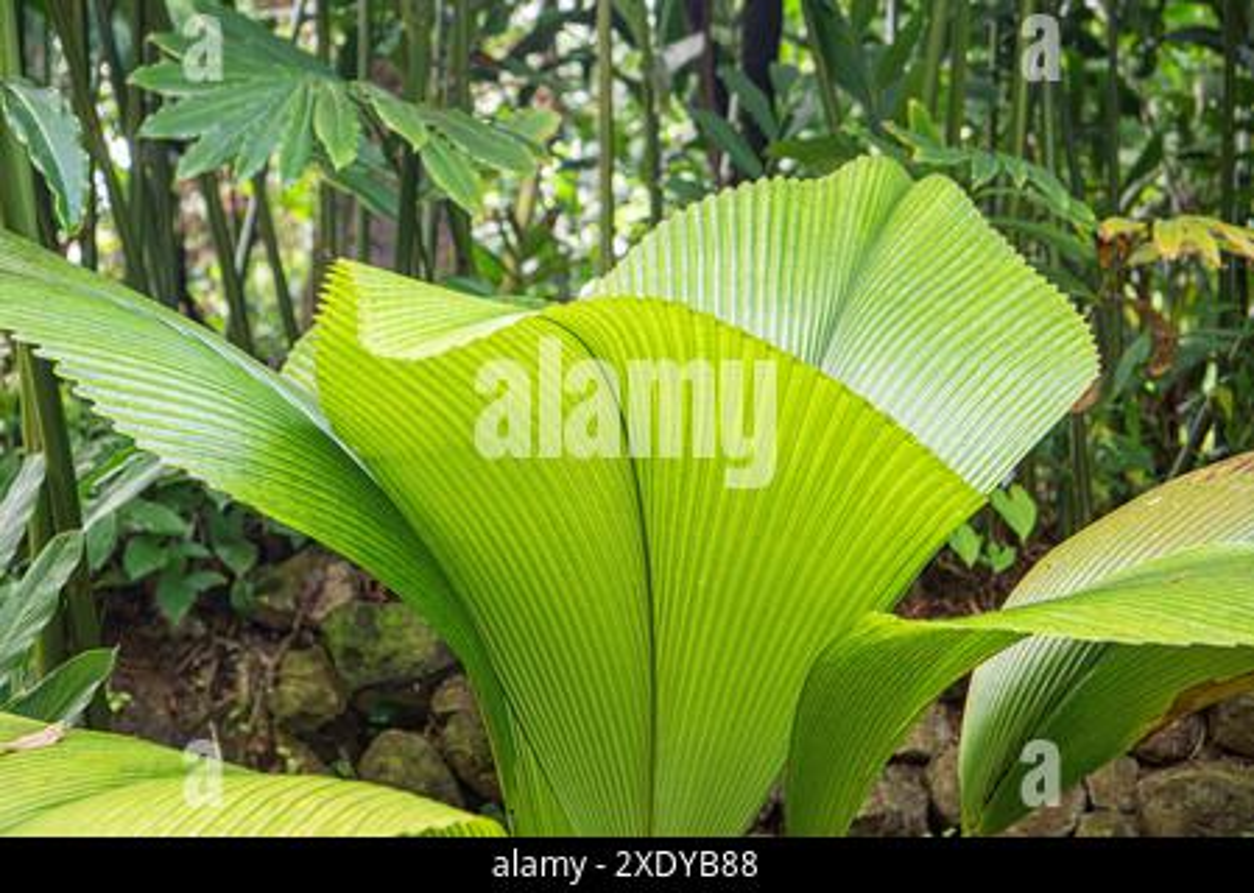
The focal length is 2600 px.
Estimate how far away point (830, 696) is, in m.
3.091
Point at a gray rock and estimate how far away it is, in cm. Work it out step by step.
Position in the image: (384, 646)
Edge pixels: (322, 632), (451, 659)
Apparent size = √((451 − 322)² + (659 − 632)²) = 132 px
True size ≈ 24.9 cm
Depth = focal length × true size ÷ apparent size = 2600 × 24.9 ÷ 132 = 490.5 cm
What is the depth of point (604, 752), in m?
3.155
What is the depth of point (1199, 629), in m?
2.801
